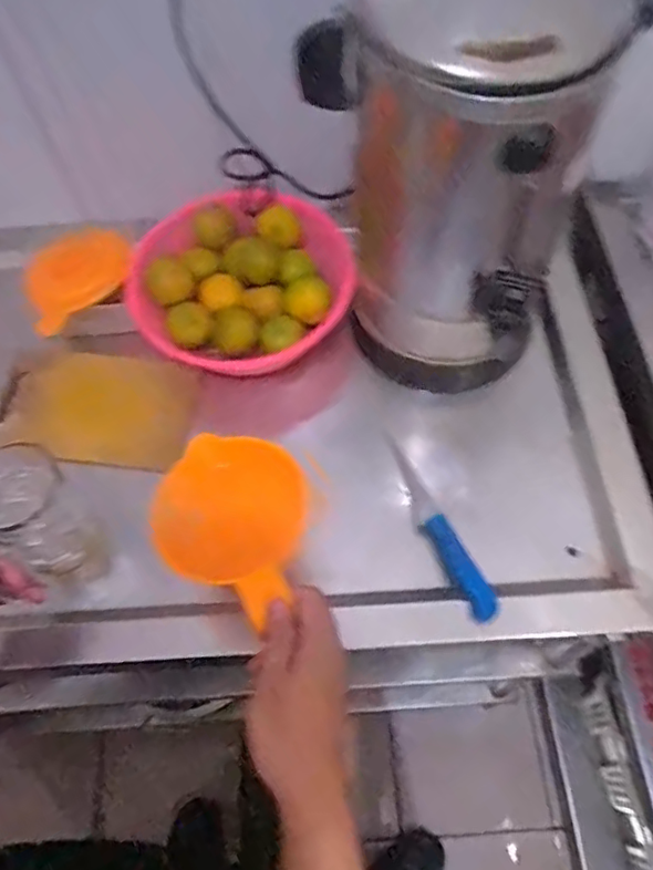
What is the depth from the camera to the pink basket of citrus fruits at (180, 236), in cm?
81.1
